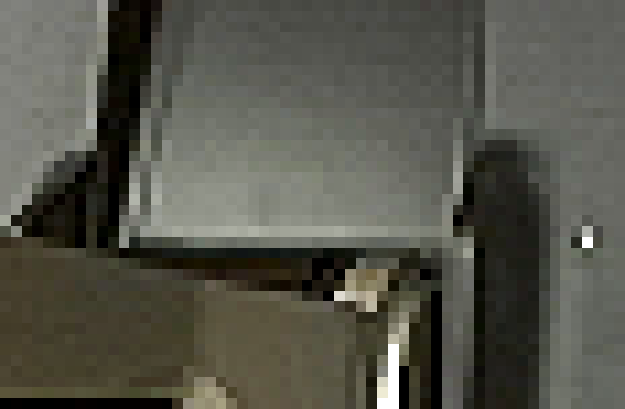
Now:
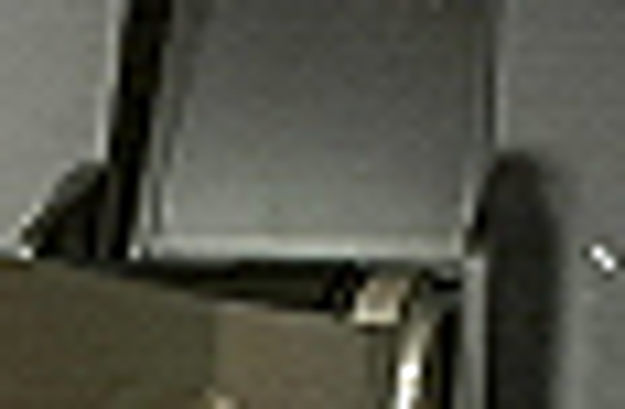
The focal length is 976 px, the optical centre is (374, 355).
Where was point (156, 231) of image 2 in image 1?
[145, 218]
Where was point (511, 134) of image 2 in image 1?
[499, 121]
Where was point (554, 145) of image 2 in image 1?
[541, 132]
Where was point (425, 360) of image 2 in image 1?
[413, 342]
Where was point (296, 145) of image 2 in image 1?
[284, 133]
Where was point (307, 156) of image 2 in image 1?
[295, 144]
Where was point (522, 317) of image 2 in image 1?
[508, 303]
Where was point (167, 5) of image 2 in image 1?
out of view
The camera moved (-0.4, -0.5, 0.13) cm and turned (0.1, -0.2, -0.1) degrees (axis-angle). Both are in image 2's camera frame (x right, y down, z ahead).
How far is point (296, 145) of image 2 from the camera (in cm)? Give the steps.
Match in image 1: (284, 133)
Lens distortion: small
With the camera's turn undone = (284, 133) rotated by (-0.1, 0.2, 0.1) degrees = (288, 135)
Disparity in y = 135 - 145 = -10 px
Pixels from centre = 135 - 355 = -220 px
Depth = (focal length * move down - pixels from centre * move ahead) / disparity = (976 * (-0.5) - (-220) * 0.13) / (-10) = (-488 - (-28.6)) / (-10) = -459.4 / (-10) = 45.9 cm
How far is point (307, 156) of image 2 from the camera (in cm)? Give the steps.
Match in image 1: (295, 144)
Lens distortion: small
With the camera's turn undone = (295, 144) rotated by (-0.1, 0.2, 0.1) degrees = (299, 146)
Disparity in y = 146 - 156 = -10 px
Pixels from centre = 146 - 355 = -209 px
Depth = (focal length * move down - pixels from centre * move ahead) / disparity = (976 * (-0.5) - (-209) * 0.13) / (-10) = (-488 - (-27.17)) / (-10) = -460.83 / (-10) = 46.1 cm
